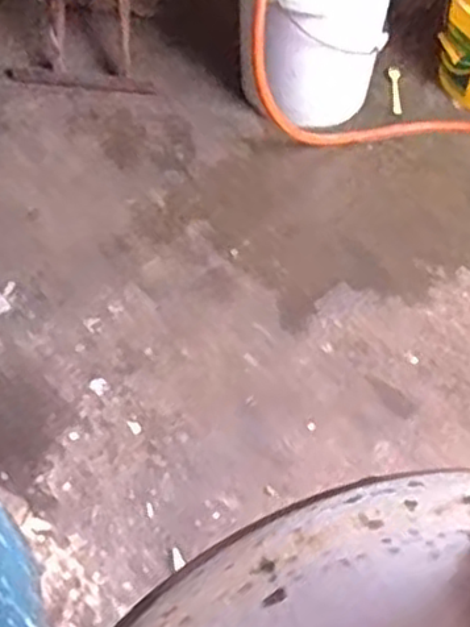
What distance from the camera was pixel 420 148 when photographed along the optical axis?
1.765m

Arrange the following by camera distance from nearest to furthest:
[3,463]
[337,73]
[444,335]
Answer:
[3,463] < [444,335] < [337,73]

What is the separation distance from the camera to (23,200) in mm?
1664

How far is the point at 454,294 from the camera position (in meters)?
1.549

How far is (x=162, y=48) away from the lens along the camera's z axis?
1.884 metres

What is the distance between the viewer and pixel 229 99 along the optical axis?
177.3cm

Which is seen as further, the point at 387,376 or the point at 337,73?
the point at 337,73

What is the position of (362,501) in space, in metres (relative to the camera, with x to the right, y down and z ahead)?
(0.085, 0.124, 0.559)

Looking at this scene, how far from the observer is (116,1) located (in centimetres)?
177.1

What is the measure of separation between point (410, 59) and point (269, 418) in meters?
0.979

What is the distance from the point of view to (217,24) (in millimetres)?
1887

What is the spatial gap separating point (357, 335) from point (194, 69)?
734 mm

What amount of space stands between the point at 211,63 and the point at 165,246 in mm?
487

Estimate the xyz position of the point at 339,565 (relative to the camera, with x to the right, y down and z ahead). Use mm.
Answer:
(66, 159, 535)

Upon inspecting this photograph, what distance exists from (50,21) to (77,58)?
8.7 centimetres

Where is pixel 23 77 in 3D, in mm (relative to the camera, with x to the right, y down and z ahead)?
(-434, -487, 1784)

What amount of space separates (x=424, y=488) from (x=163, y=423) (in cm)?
87.0

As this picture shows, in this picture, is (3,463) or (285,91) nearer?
(3,463)

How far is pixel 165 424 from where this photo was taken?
4.591ft

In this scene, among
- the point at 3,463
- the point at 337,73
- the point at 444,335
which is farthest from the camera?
the point at 337,73

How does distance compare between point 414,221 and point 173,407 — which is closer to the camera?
point 173,407

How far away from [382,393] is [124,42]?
90.4 centimetres

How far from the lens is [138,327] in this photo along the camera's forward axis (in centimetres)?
150.3
